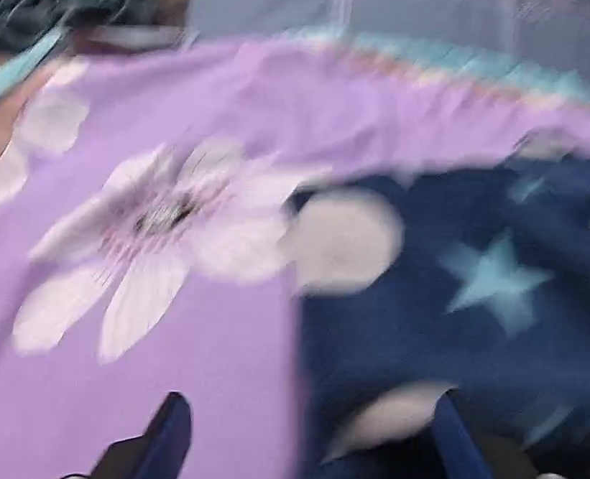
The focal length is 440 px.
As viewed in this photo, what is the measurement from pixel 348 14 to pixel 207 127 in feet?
1.43

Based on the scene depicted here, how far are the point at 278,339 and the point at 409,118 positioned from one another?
0.42 metres

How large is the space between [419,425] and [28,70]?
56.5cm

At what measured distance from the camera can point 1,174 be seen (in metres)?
0.38

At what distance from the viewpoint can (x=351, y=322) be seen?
193mm

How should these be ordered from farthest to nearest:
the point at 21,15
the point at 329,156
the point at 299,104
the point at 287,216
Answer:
the point at 21,15
the point at 299,104
the point at 329,156
the point at 287,216

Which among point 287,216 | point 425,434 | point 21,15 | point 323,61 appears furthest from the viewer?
point 21,15

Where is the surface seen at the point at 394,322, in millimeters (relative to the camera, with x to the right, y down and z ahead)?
(44, 36, 190)

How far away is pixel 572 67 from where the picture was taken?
701 mm

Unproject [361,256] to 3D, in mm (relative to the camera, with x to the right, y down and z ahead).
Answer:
(35, 9, 233)

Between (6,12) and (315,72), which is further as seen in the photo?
(6,12)

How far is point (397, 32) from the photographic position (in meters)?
0.71

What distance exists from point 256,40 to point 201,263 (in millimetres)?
400

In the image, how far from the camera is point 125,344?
0.23 metres

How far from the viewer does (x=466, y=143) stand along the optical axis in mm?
515

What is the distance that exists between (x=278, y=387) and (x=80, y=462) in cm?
10.6

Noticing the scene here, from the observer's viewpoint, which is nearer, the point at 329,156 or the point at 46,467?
the point at 46,467

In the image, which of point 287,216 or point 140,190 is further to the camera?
point 140,190

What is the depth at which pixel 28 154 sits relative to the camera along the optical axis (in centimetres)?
39.8

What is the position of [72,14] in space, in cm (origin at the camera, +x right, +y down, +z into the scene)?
(-43.8, -45.4, 71.5)

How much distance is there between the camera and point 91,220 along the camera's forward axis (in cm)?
32.6

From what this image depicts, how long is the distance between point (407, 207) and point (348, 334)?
0.11m

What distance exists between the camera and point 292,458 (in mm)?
171
